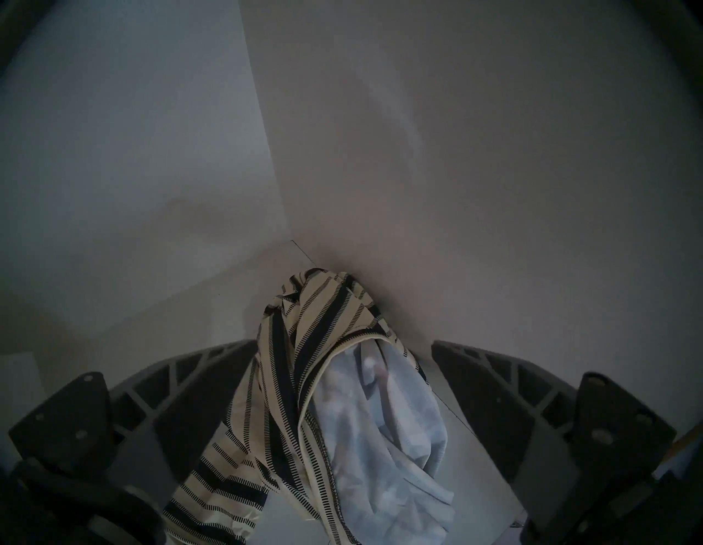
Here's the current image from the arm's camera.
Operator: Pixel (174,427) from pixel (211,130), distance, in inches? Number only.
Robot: 15.1
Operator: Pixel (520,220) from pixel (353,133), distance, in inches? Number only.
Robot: 5.9
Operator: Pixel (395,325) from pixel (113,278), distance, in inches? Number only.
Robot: 16.4
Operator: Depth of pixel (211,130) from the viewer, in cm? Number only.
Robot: 33.5
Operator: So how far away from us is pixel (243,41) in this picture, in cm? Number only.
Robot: 29.0
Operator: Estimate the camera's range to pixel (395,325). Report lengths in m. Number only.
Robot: 0.312
